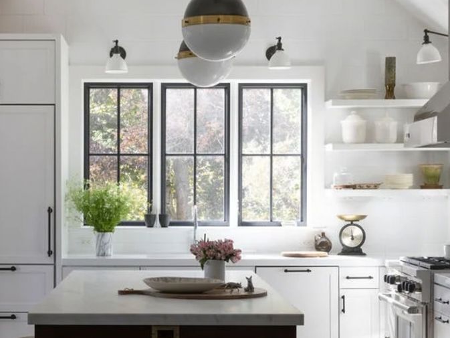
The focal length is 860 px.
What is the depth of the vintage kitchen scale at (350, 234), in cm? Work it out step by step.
Edges: (352, 214), (352, 255)
Real size ~ 32.2 cm
Apparent size = 255 - 214 = 41 px
Distance from the camera = focal length * real size / apparent size = 860 * 32.2 / 41 = 675.4 cm
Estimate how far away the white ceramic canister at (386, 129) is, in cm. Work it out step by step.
Edges: (386, 115), (386, 144)
Real size ~ 21.8 cm
Apparent size = 144 - 115 = 29 px
Distance from the camera = focal length * real size / apparent size = 860 * 21.8 / 29 = 646.5 cm
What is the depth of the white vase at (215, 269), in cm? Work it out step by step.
Edges: (203, 270), (225, 270)
Real size ~ 11.4 cm
Apparent size = 225 - 203 = 22 px
Distance from the camera = focal length * real size / apparent size = 860 * 11.4 / 22 = 445.6 cm
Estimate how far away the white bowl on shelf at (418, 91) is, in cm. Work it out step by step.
Edges: (401, 86), (439, 86)
Real size ~ 29.6 cm
Apparent size = 439 - 401 = 38 px
Distance from the camera = focal length * real size / apparent size = 860 * 29.6 / 38 = 669.9 cm
